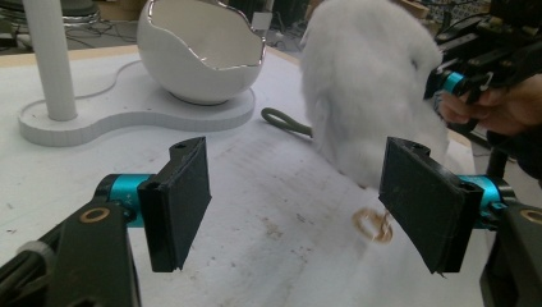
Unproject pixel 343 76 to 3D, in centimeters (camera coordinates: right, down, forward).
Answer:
(4.9, -5.3, 18.9)

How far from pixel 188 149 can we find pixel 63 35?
7.58 inches

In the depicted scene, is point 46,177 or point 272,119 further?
point 272,119

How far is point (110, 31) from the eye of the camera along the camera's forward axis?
7.241ft

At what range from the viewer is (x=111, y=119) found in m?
0.26

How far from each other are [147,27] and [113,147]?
11.6 cm

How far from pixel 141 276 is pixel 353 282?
0.466 ft

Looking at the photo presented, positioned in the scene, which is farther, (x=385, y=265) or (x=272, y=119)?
(x=272, y=119)

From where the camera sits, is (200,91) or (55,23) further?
(200,91)

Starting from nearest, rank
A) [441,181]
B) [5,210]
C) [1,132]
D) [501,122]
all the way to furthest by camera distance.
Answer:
[441,181] → [5,210] → [1,132] → [501,122]

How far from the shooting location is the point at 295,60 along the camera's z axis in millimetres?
635

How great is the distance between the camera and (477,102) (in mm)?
262

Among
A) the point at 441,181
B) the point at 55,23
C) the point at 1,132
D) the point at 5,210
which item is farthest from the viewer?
the point at 1,132

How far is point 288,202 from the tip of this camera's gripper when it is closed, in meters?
0.14

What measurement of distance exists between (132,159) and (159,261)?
0.19m

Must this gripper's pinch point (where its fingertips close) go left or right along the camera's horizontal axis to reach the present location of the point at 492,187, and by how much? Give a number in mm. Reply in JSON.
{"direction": "right", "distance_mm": 53}

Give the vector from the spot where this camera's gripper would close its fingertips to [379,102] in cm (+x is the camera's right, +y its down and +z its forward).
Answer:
(6.5, -4.3, 7.9)

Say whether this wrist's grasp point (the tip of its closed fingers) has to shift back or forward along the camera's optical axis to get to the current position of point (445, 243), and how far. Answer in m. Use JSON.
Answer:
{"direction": "back", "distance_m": 0.039}

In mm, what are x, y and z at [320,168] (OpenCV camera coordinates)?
(54, 16, 307)

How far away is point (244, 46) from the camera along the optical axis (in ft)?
1.11

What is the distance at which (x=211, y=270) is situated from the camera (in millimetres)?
178

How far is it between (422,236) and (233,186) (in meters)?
0.18

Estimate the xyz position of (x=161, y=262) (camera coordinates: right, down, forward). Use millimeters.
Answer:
(-30, 30, 76)

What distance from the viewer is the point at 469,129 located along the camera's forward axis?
0.30 meters

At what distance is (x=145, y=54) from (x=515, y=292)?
30.9 centimetres

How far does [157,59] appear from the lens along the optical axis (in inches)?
10.55

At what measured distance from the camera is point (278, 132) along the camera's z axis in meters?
0.34
